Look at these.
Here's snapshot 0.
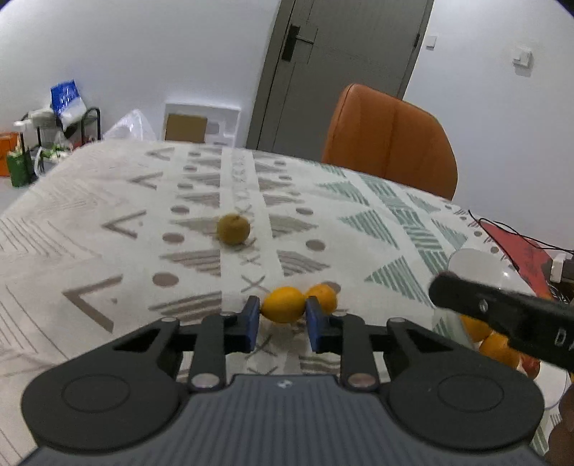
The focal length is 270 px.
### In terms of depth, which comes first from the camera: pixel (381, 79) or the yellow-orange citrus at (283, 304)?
the yellow-orange citrus at (283, 304)

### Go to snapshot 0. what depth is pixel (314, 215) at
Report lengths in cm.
27.3 centimeters

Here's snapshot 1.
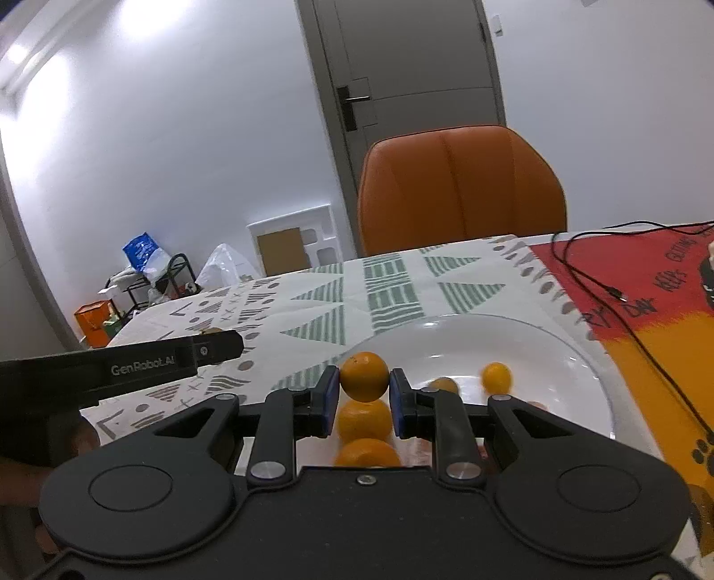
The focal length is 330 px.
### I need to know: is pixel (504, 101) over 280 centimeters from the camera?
no

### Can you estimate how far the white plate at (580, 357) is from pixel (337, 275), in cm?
34.2 centimeters

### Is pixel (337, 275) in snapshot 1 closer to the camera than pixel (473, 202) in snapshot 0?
yes

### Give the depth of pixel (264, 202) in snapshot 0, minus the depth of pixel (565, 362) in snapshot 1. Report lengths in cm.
7.1 centimeters

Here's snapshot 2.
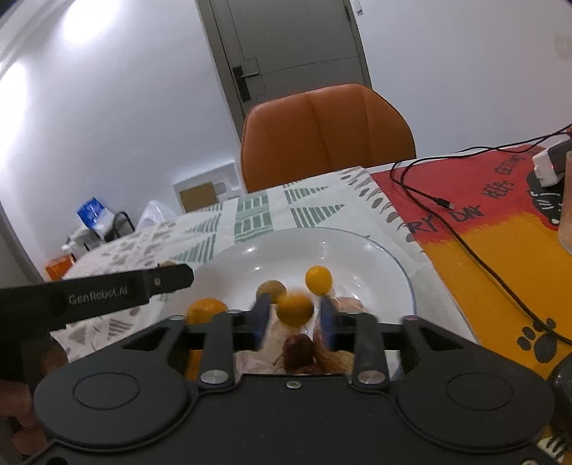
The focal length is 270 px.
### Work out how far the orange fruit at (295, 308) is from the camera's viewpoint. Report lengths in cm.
12.8 centimeters

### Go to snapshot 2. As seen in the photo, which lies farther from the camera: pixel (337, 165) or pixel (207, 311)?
pixel (337, 165)

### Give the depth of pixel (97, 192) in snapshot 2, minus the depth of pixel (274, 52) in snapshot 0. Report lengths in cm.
37.6 centimeters

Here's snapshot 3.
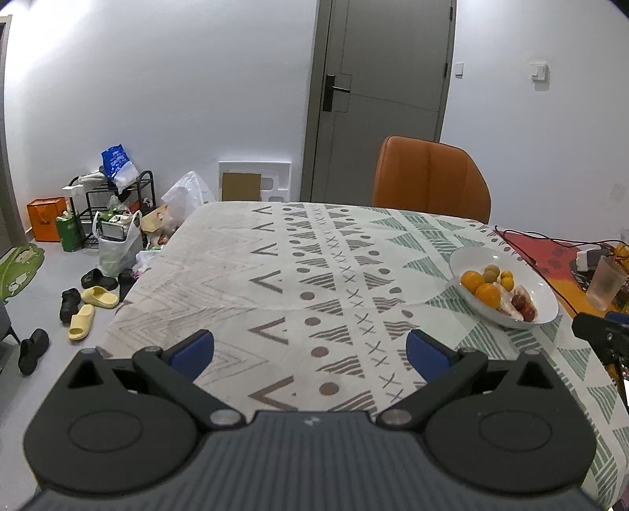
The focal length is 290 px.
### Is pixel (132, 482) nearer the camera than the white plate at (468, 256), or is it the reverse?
pixel (132, 482)

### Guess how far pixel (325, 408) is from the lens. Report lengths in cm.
23.3 centimeters

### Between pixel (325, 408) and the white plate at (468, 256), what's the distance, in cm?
35.8 centimeters

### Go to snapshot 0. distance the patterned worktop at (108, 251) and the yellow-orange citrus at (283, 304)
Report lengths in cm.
14.0 centimeters

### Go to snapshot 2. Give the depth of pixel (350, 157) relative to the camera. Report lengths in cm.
71.4 centimeters

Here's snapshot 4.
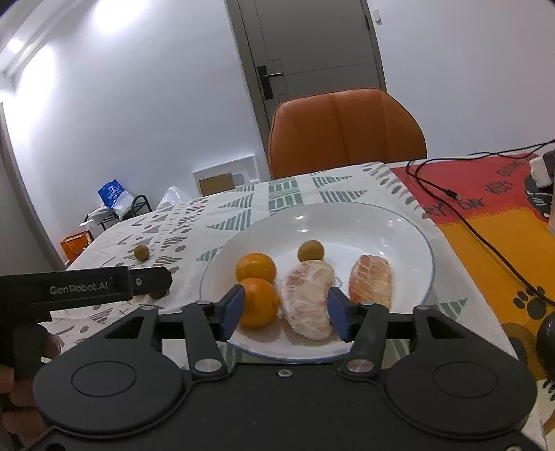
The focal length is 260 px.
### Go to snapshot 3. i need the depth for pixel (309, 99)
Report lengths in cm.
153.2 centimeters

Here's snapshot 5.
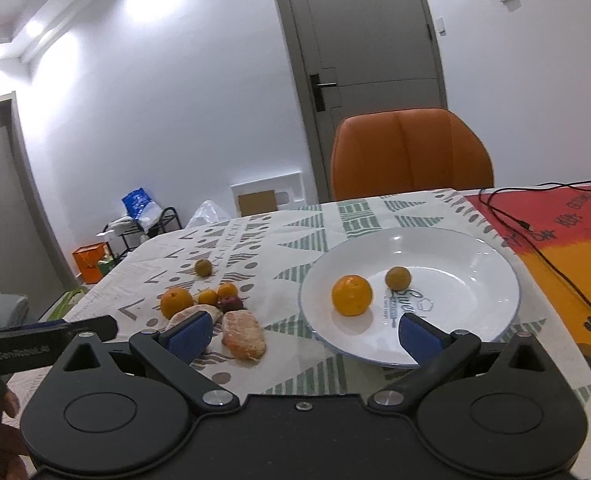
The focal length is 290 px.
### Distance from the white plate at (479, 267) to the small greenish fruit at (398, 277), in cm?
8.7 centimeters

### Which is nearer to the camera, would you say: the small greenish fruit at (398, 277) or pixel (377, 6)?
the small greenish fruit at (398, 277)

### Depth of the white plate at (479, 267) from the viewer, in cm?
25.2 centimeters

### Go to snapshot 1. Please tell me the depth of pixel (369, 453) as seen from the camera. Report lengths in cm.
17.3 centimeters

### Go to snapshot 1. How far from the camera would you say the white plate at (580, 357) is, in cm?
19.6 centimeters

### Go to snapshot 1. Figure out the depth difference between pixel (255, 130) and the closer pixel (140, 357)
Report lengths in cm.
134.0 centimeters

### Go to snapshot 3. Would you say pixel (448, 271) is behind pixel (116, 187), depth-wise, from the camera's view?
no

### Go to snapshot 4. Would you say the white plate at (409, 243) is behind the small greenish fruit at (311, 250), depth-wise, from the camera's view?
no

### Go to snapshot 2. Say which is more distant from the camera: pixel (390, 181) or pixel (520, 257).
pixel (390, 181)

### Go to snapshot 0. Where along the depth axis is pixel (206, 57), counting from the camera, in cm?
118.2 centimeters

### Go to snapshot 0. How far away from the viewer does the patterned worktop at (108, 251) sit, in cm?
17.3 centimeters

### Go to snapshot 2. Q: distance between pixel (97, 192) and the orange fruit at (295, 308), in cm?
210.6 centimeters

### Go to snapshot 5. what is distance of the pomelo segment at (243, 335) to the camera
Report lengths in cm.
26.0 centimeters

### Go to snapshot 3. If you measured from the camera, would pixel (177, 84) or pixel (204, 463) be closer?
pixel (204, 463)

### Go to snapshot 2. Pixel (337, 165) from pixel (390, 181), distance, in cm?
34.0 centimeters

